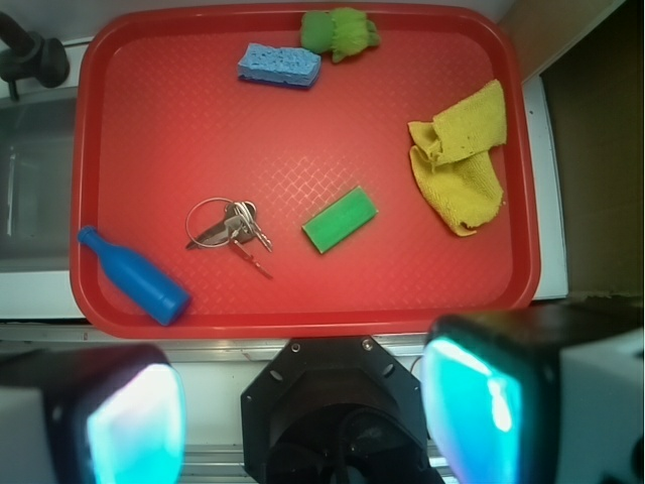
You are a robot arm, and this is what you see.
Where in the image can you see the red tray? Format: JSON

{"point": [172, 132]}

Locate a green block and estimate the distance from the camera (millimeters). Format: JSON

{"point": [340, 218], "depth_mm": 278}

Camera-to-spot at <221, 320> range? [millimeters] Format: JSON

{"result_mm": 278}

